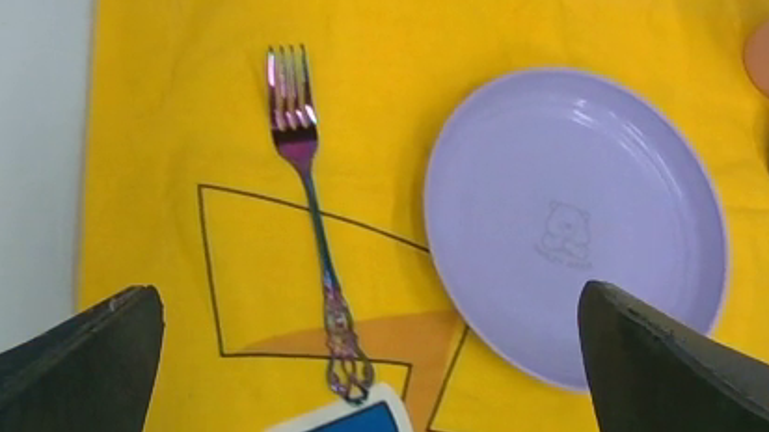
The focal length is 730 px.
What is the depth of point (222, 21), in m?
0.43
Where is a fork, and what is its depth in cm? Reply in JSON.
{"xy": [289, 86], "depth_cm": 42.3}
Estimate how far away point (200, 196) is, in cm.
39.1
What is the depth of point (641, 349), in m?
0.12
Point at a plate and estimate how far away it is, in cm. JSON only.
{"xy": [563, 185], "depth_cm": 45.4}
